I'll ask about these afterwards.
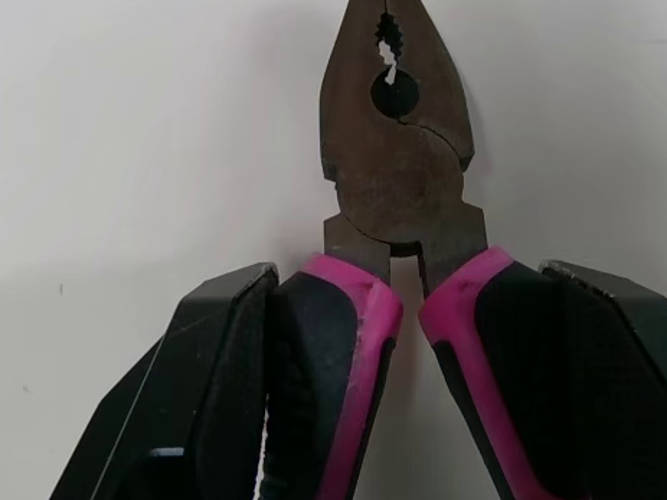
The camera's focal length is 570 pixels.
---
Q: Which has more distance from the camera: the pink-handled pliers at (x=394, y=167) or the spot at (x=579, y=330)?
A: The pink-handled pliers at (x=394, y=167)
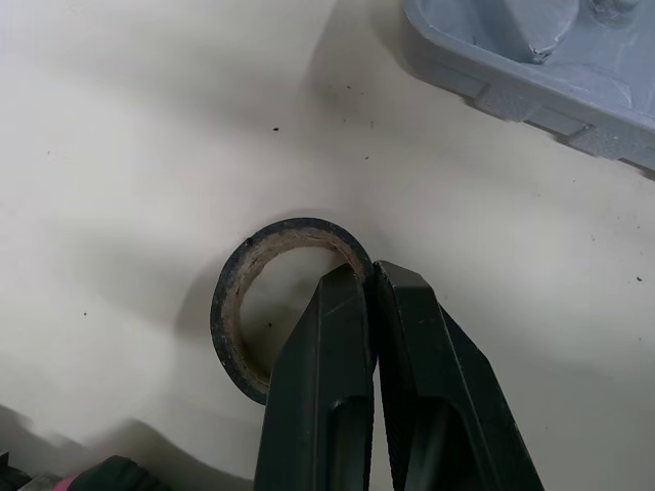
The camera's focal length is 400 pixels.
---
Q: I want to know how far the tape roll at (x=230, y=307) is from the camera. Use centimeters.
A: 9.2 centimetres
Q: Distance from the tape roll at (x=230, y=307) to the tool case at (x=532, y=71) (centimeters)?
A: 8.6 centimetres
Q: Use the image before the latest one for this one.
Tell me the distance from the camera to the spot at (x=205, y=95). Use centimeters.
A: 11.8 centimetres
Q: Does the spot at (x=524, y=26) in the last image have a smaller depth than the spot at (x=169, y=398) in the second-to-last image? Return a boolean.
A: False
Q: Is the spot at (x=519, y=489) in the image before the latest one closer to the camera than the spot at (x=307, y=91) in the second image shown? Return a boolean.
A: True
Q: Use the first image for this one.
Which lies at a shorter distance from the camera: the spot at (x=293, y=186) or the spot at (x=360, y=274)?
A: The spot at (x=360, y=274)
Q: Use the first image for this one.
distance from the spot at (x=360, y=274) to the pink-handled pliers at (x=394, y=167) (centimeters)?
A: 2.2 centimetres
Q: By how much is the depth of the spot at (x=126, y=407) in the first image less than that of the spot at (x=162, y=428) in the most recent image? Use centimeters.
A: 3.0 centimetres
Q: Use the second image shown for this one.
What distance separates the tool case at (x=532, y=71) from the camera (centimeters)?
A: 8.8 centimetres
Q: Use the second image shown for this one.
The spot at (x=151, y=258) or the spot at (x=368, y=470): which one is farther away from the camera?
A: The spot at (x=151, y=258)
